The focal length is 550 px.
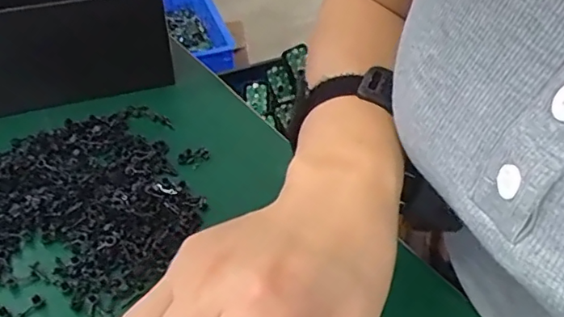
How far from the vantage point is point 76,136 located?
0.412 meters

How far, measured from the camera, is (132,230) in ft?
1.082

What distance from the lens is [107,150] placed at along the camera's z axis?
1.326ft

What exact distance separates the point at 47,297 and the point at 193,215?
9.6 centimetres

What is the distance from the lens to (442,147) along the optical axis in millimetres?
216

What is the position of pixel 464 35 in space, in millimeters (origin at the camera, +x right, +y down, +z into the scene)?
(66, -45, 205)

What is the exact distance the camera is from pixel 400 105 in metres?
0.244

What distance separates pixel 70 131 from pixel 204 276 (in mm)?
275

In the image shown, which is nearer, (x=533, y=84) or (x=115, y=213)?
(x=533, y=84)

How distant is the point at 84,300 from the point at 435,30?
22.0 cm

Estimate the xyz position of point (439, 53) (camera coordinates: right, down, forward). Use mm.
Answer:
(61, -40, 216)

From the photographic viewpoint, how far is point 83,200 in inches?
13.84

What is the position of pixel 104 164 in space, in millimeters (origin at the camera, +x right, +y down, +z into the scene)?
(-126, 5, 388)

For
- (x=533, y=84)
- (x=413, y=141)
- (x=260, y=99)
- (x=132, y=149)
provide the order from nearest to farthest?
(x=533, y=84), (x=413, y=141), (x=132, y=149), (x=260, y=99)

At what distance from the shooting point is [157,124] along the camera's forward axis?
443 mm

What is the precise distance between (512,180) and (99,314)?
21.4 cm

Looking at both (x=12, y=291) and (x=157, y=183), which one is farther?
(x=157, y=183)

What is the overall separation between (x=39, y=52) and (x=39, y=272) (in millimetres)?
229

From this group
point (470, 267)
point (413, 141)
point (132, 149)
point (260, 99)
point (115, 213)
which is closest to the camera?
point (413, 141)

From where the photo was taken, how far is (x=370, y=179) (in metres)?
0.227

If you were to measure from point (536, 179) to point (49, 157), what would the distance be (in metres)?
0.328

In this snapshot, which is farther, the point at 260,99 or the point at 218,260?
the point at 260,99

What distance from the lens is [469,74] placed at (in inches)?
8.03
